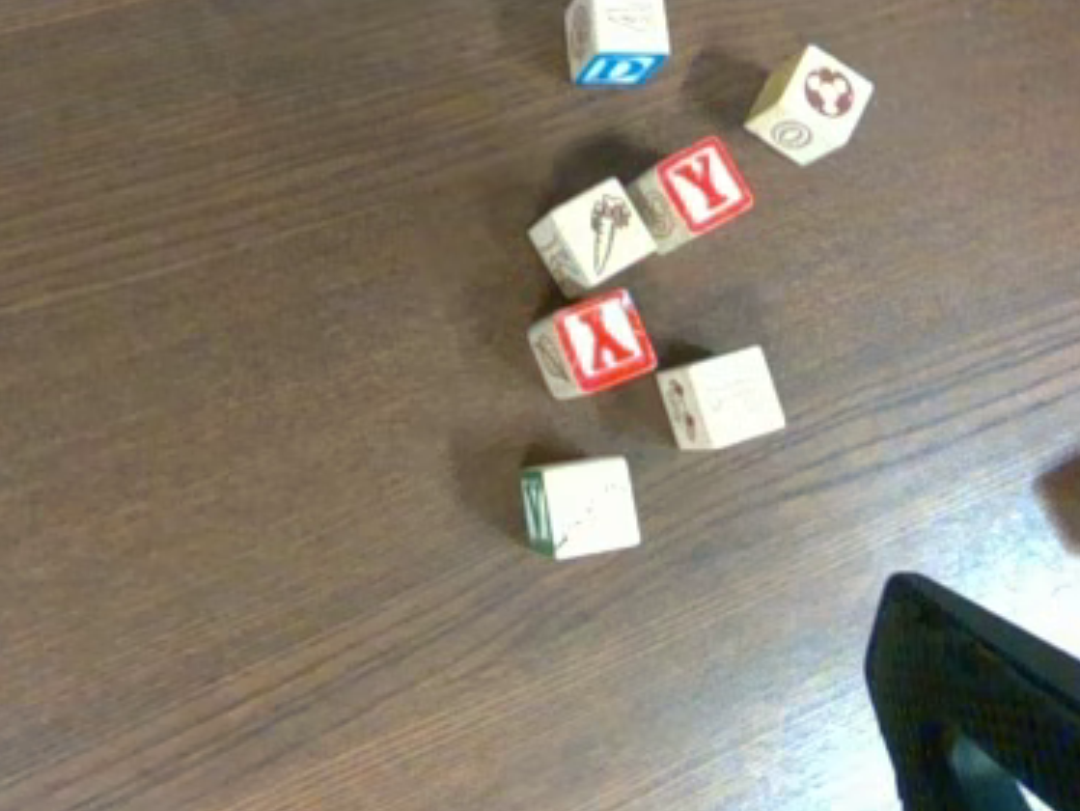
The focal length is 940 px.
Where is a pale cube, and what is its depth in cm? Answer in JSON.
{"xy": [577, 490], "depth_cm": 31.9}
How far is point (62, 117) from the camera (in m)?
0.346
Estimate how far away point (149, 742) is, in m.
0.310
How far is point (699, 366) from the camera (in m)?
0.333
